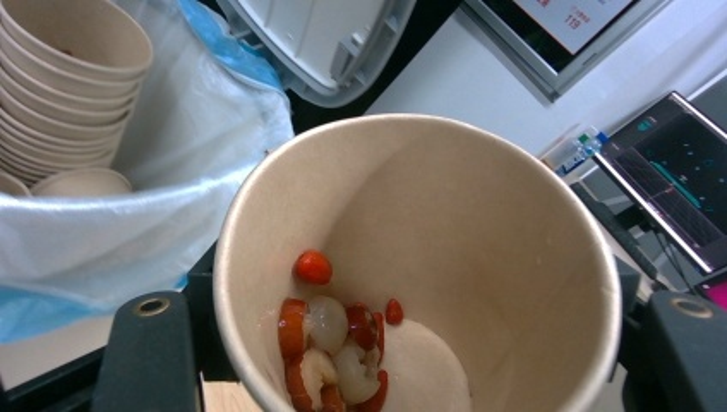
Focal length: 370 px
Q1. how about point x=319, y=38, is it farther than 0.3 m from the camera
A: Yes B: No
A1. B

Q2. Less than 0.05 m between the lens and point x=470, y=206?
A: No B: Yes
A2. A

Q3. What's the camera depth reading for point x=431, y=318?
A: 0.142 m B: 0.225 m
A3. A

Q4. What is the true 3D distance from point x=431, y=318 to point x=393, y=352?
A4. 0.021 m

Q5. Is it point x=393, y=352 or point x=698, y=265 that's closer to the camera?
A: point x=698, y=265 B: point x=393, y=352
A5. B

